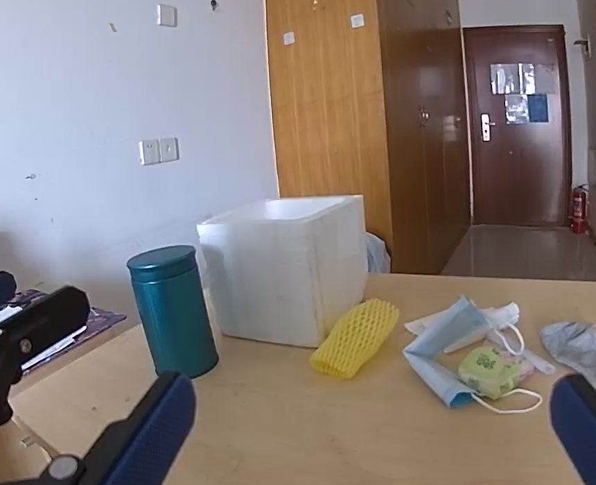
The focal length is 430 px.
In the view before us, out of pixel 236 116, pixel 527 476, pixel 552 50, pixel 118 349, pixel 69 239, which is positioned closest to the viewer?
pixel 527 476

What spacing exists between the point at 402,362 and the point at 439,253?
2455 mm

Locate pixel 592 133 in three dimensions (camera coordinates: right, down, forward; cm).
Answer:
(251.7, -98.7, 295.6)

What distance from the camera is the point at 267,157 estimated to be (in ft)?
6.75

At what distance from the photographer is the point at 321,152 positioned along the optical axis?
6.518 feet

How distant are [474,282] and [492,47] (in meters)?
3.83

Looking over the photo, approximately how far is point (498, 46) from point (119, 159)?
145.77 inches

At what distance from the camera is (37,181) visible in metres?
1.07

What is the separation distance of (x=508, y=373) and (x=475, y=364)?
0.113ft

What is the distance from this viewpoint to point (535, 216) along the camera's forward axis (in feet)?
12.24

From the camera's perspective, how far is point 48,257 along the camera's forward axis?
3.640ft

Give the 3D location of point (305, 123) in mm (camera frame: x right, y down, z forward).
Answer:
(28, -567, 1989)

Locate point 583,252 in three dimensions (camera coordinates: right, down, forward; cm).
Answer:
(226.6, 6.8, 284.0)

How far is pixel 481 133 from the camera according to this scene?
3.81 m

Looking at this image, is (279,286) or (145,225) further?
(145,225)

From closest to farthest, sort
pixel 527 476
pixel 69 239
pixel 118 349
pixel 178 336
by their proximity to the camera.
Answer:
pixel 527 476
pixel 178 336
pixel 118 349
pixel 69 239

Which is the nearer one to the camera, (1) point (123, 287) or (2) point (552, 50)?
(1) point (123, 287)

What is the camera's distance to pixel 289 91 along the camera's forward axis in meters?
1.99

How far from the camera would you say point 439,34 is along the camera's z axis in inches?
107.87

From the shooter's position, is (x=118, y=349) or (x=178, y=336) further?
(x=118, y=349)

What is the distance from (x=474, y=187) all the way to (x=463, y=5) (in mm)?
1905

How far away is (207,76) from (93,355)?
1.38m

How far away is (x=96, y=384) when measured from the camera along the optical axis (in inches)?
18.83
